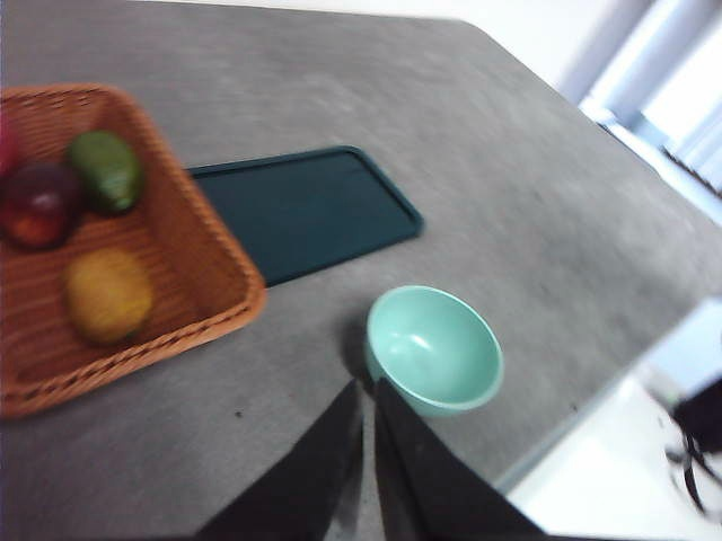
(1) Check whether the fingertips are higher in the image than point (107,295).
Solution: no
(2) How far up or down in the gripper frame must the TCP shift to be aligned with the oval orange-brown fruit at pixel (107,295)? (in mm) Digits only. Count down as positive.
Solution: 69
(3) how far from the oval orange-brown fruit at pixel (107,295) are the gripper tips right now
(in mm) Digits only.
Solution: 293
